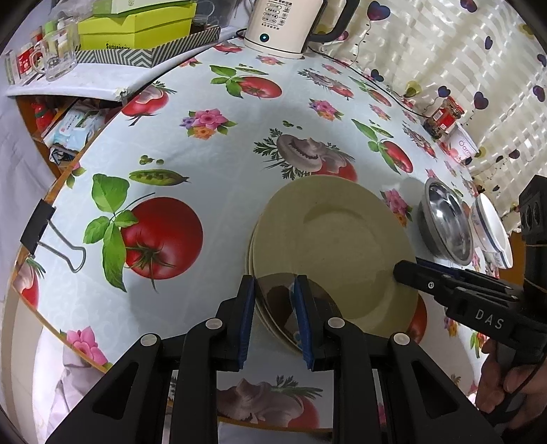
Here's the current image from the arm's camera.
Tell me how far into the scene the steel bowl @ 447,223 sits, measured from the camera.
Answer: 25.4 centimetres
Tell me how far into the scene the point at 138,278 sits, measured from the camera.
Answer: 12.8 centimetres
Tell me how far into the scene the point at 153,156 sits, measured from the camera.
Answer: 17.5 centimetres
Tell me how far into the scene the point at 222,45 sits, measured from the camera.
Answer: 32.8 centimetres
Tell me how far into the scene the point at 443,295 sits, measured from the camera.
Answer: 10.6 centimetres
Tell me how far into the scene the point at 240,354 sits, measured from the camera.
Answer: 6.6 centimetres
